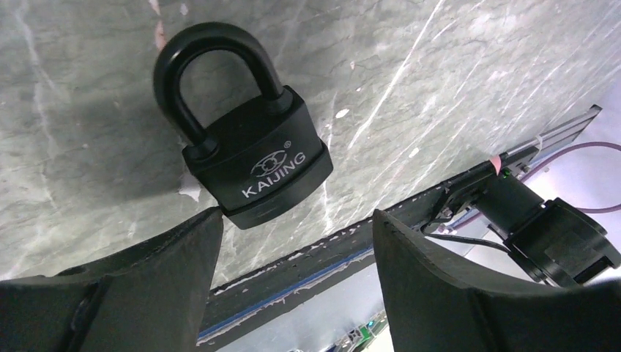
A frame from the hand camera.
- Which is safer from a crop that removes the top part of the photo, the black padlock at <257, 157> or the shackle at <212, 36>?
= the black padlock
- Poking the shackle at <212, 36> so it moves toward the image's vertical centre line: right or left side?
= left
